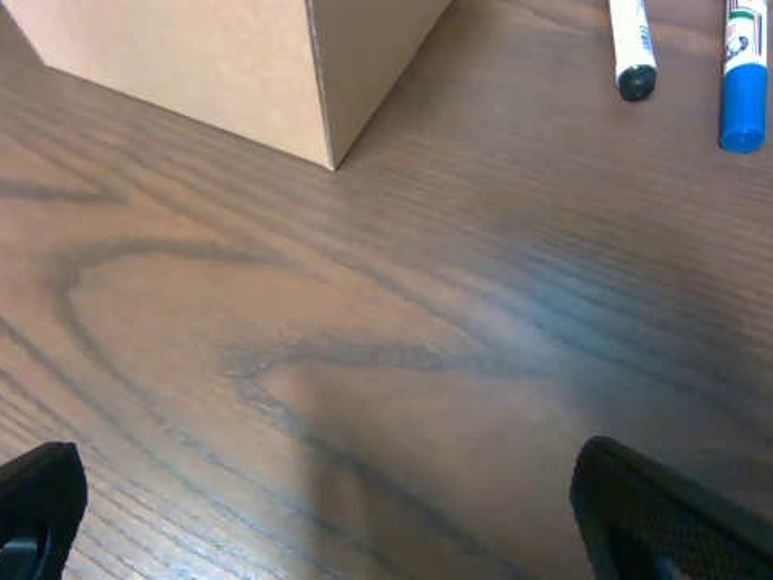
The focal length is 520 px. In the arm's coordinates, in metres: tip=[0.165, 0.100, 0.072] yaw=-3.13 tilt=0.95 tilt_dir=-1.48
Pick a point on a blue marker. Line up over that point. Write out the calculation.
Blue marker: pixel (743, 91)
Going straight down, the gripper lands at: (354, 525)
Error right in the picture ≈ 0.170 m
Error up in the picture ≈ 0.164 m
Picture right, in the arm's axes = (cos(yaw), sin(yaw)) = (cos(-3.13), sin(-3.13)) = (-1.000, -0.012)
Picture up, in the arm's axes = (-sin(yaw), cos(yaw)) = (0.012, -1.000)
Move = error right · picture right + error up · picture up = 0.170 · (-1.000, -0.012) + 0.164 · (0.012, -1.000) = (-0.168, -0.166) m
New position = tip + move = (0.165, 0.100) + (-0.168, -0.166) = (-0.003, -0.066) m
Distance to move = √((-0.168)² + (-0.166)²) = 0.236 m
Lined up before the move (within 0.02 m)? 0.236 ≥ 0.02, so no
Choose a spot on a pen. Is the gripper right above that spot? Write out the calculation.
Pen: pixel (633, 42)
Going straight down, the gripper lands at: (354, 525)
Error right in the picture ≈ 0.133 m
Error up in the picture ≈ 0.196 m
Picture right, in the arm's axes = (cos(yaw), sin(yaw)) = (cos(-3.13), sin(-3.13)) = (-1.000, -0.012)
Picture up, in the arm's axes = (-sin(yaw), cos(yaw)) = (0.012, -1.000)
Move = error right · picture right + error up · picture up = 0.133 · (-1.000, -0.012) + 0.196 · (0.012, -1.000) = (-0.131, -0.198) m
New position = tip + move = (0.165, 0.100) + (-0.131, -0.198) = (0.034, -0.098) m
Distance to move = √((-0.131)² + (-0.198)²) = 0.237 m
Lined up (within 0.02 m)? 0.237 ≥ 0.02, so no
